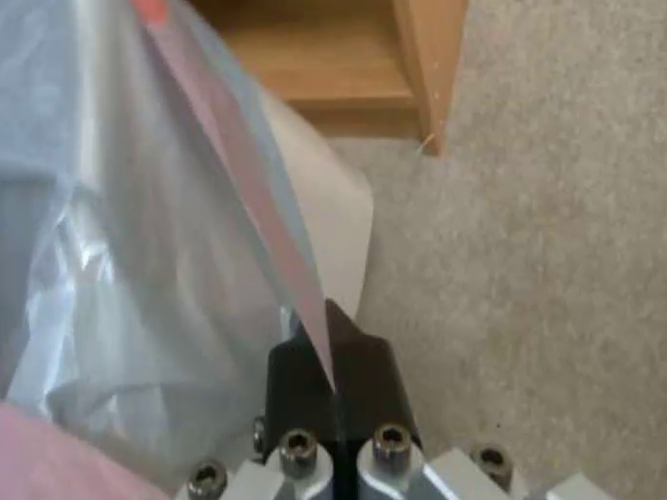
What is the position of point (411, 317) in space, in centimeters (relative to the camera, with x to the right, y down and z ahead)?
(7.3, 4.8, 45.4)

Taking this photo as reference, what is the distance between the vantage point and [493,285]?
1.449ft

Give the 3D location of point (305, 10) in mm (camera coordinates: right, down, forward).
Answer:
(-34, -207, 556)

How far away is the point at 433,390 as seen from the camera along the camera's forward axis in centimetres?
42.5

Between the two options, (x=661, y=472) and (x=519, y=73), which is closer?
(x=661, y=472)

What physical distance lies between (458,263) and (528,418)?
0.393 ft

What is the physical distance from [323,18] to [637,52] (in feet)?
1.013

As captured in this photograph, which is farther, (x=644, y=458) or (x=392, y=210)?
(x=392, y=210)

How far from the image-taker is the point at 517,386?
15.98 inches

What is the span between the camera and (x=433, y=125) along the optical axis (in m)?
0.490

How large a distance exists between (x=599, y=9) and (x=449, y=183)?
20.0 cm

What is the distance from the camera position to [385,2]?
0.518 metres

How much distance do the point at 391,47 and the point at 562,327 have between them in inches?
10.12

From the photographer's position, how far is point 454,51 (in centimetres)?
52.8

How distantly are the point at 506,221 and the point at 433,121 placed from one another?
10.2 cm

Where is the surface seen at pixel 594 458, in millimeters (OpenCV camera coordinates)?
(198, 120, 372)

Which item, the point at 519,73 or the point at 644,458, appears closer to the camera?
the point at 644,458

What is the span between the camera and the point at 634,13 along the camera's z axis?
0.494 meters

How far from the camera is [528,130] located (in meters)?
0.485

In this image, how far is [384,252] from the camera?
48.7cm

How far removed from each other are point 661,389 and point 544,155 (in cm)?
18.1
